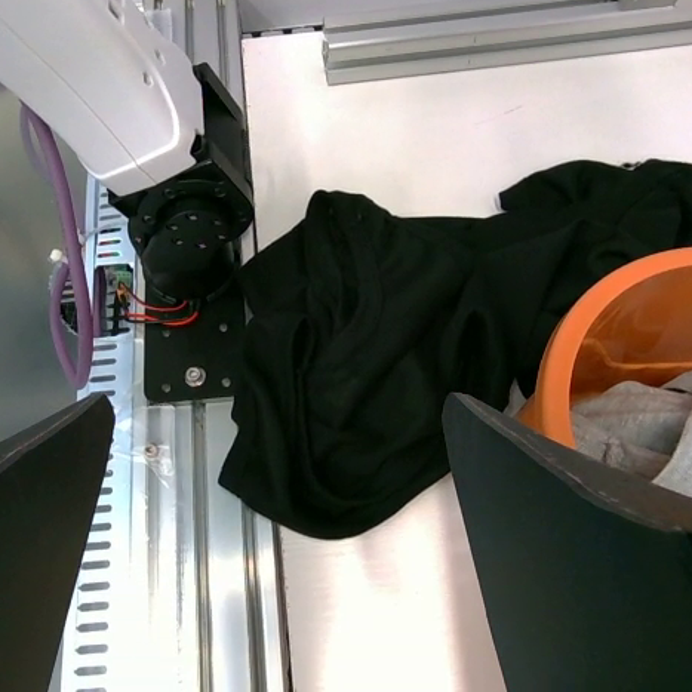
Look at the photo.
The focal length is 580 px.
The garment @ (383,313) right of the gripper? Yes.
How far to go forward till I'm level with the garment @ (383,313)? 15.4 cm.
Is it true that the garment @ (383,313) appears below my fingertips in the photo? No.
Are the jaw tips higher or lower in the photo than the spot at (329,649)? Higher.
